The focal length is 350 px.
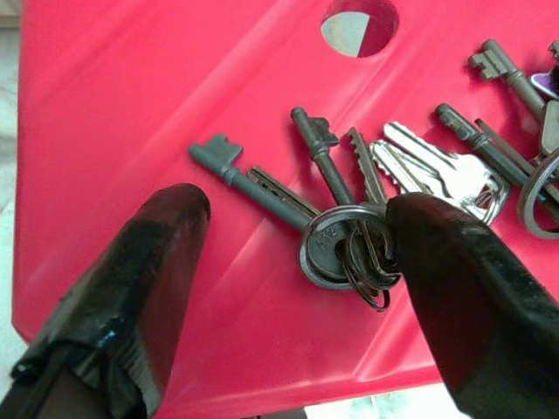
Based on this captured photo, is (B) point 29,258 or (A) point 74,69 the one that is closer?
(B) point 29,258

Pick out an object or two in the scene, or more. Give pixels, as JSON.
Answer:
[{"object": "key ring", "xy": [336, 249]}]

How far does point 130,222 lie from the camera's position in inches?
2.77

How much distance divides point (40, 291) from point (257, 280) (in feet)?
0.204

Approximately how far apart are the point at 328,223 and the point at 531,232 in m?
0.069

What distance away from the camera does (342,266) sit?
101 millimetres

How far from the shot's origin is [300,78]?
0.130 meters

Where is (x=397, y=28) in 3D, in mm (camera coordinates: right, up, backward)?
(46, 68, -136)

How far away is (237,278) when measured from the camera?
0.109 meters

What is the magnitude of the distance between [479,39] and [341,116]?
6.4 cm

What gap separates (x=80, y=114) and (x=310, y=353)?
0.357 ft

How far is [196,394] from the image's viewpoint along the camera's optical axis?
9.7 cm

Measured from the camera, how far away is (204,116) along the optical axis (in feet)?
0.407

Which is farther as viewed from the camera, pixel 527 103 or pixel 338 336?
pixel 527 103

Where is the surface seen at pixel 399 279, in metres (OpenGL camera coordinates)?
(0.034, -0.021, -0.099)

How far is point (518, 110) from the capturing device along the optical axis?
129mm

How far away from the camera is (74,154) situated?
0.383ft

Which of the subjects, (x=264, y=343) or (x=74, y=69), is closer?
(x=264, y=343)
